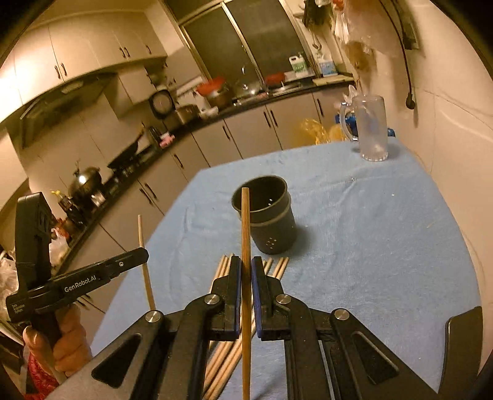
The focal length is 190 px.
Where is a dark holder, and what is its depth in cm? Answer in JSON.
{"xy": [273, 227], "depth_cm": 25.6}
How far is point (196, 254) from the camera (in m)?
0.368
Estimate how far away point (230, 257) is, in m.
0.329
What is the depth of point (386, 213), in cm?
25.4
